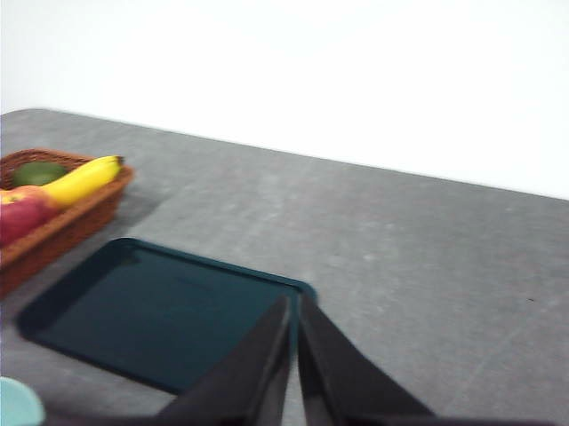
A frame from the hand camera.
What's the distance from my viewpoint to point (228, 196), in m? Somewhere near 0.618 m.
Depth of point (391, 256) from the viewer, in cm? 50.9 cm from the camera.
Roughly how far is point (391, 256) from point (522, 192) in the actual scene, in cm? Best guess: 32.3 cm.
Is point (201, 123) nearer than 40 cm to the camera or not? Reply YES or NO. NO
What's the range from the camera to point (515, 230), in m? That's 0.576 m.
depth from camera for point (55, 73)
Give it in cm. It's about 85.8 cm away.
